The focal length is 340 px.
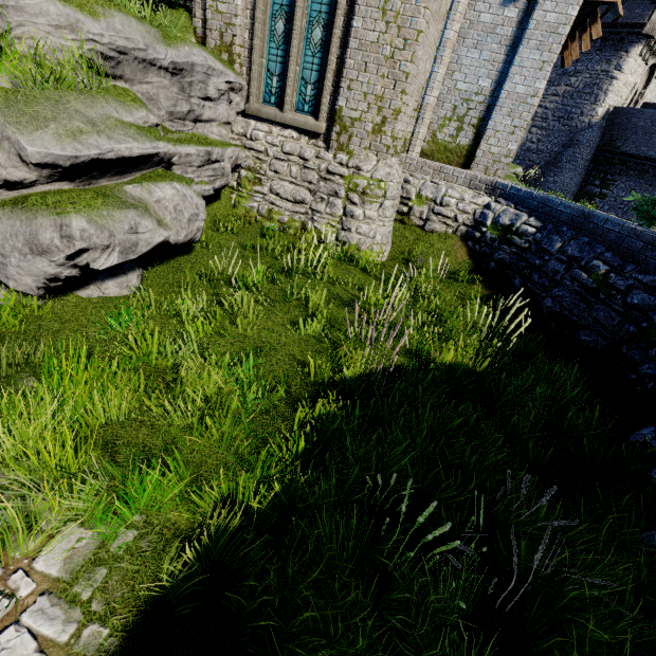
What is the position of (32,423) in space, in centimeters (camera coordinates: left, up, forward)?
(253, -82, 287)

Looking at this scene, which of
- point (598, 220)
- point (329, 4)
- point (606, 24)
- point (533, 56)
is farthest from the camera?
point (606, 24)

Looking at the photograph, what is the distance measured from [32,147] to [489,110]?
10952 millimetres

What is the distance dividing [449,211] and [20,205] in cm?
890

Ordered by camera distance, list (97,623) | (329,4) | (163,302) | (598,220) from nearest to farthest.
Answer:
(97,623), (163,302), (598,220), (329,4)

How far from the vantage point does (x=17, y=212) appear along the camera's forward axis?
4223 millimetres

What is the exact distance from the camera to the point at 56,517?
8.37ft

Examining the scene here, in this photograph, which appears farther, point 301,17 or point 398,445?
point 301,17

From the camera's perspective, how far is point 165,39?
6.85m

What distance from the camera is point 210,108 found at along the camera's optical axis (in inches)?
326

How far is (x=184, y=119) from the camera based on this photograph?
7.80 meters

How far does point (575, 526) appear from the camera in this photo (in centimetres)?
378

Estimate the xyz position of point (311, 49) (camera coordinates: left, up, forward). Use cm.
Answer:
(41, 685, 835)

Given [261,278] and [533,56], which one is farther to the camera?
[533,56]

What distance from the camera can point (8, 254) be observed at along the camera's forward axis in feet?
14.1

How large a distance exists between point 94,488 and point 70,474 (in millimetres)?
357

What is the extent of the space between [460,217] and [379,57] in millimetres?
4229

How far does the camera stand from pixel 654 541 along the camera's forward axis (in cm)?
330

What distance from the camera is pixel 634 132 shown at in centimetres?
2318

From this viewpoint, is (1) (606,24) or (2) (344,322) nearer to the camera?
(2) (344,322)

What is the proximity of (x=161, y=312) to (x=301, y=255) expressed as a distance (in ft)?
11.7

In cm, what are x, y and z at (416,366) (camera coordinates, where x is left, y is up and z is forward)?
(-148, -64, 569)

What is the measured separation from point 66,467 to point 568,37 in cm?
1714
